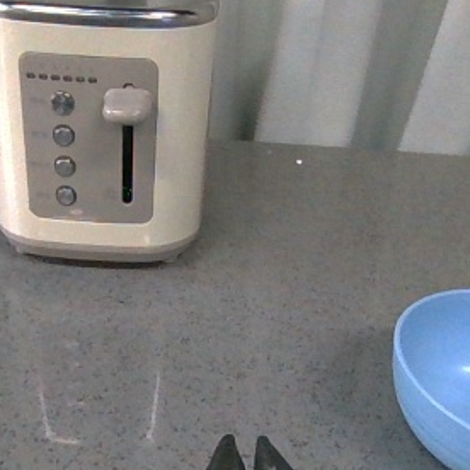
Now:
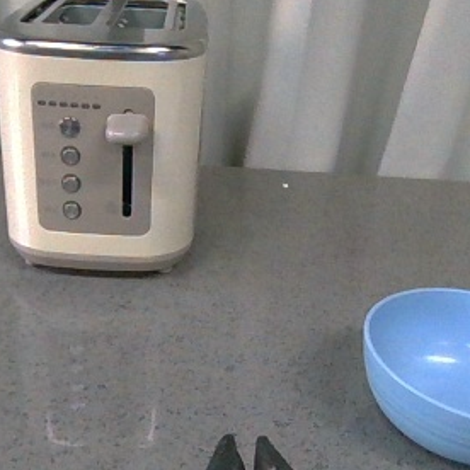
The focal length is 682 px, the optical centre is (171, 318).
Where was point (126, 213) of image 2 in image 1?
[127, 199]
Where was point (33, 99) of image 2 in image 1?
[21, 72]
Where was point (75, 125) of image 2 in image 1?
[69, 101]
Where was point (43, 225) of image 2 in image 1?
[34, 212]
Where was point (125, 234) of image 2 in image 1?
[125, 221]
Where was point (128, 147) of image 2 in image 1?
[128, 126]
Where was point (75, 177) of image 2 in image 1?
[70, 160]
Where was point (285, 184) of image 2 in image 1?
[298, 161]
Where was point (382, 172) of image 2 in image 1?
[403, 147]
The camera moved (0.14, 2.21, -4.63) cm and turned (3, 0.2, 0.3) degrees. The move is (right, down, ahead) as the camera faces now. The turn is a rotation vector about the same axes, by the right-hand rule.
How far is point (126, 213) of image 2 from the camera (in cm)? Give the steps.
Match in image 1: (127, 199)
Lens distortion: small
With the camera's turn undone = (127, 199) rotated by (-3, -0.2, -0.3) degrees = (124, 236)
Shift in y = 236 - 213 = 23 px
Pixels from centre = 236 - 318 = -82 px
Depth = (focal length × move down - pixels from centre × move ahead) / shift = (682 × 2.21 - (-82) × (-4.63)) / 23 = (1507.22 - 379.66) / 23 = 1127.56 / 23 = 49.0 cm
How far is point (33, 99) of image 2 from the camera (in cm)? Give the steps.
Match in image 1: (21, 72)
Lens distortion: small
With the camera's turn undone = (21, 72) rotated by (-3, -0.2, -0.3) degrees = (20, 112)
Shift in x = 20 - 33 = -13 px
Pixels from centre = 20 - 171 = -151 px
Depth = (focal length × move right - pixels from centre × move ahead) / shift = (682 × 0.14 - (-151) × (-4.63)) / (-13) = (95.48 - 699.13) / (-13) = -603.65 / (-13) = 46.4 cm
